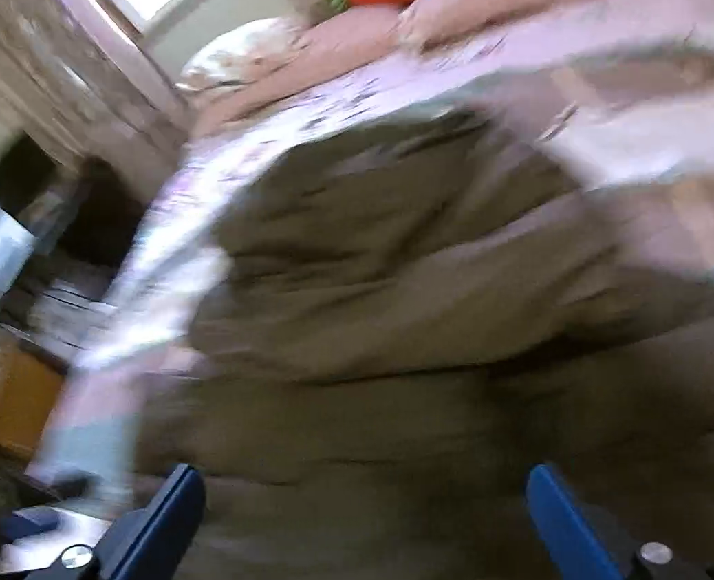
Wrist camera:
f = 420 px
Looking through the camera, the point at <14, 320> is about 1.184 meters away.
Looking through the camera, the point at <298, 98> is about 1.023 meters away.
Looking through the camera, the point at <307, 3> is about 1.151 meters away.
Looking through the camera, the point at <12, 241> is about 1.212 meters away.
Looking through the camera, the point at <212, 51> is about 1.062 meters away.
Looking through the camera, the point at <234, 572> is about 0.221 meters away.
